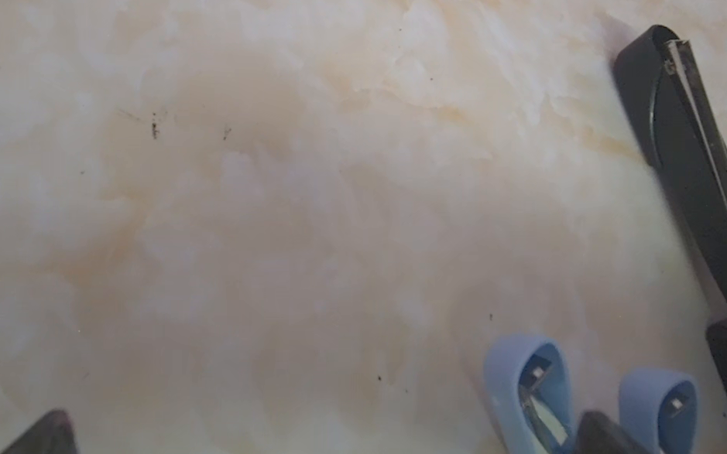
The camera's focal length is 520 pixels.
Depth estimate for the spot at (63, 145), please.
Roughly 17.0 centimeters.
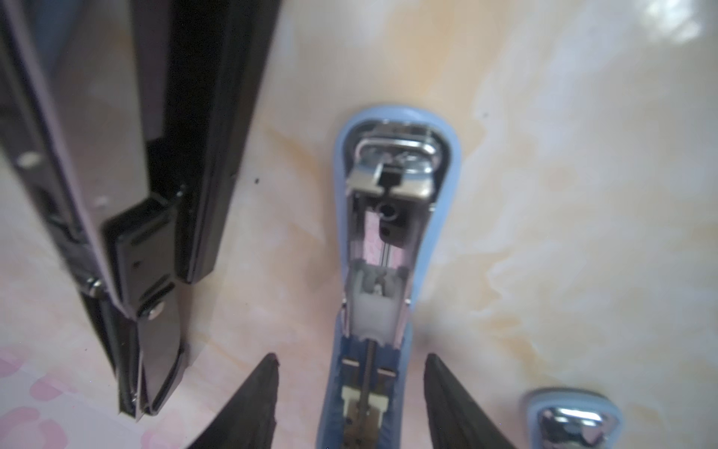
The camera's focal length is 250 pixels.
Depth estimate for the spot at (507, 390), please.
Roughly 10.1 centimeters.
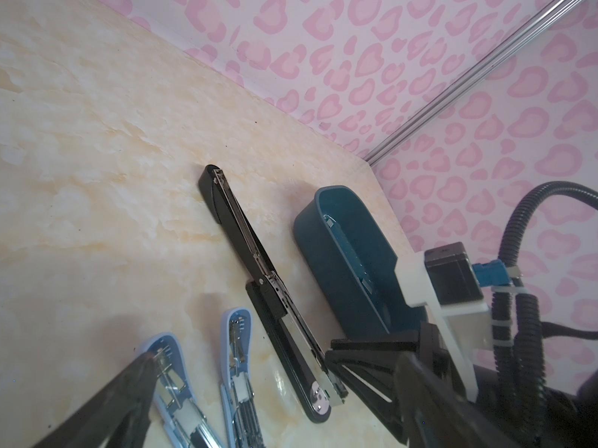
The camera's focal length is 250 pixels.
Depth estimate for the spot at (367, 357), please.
Roughly 22.0 centimeters.
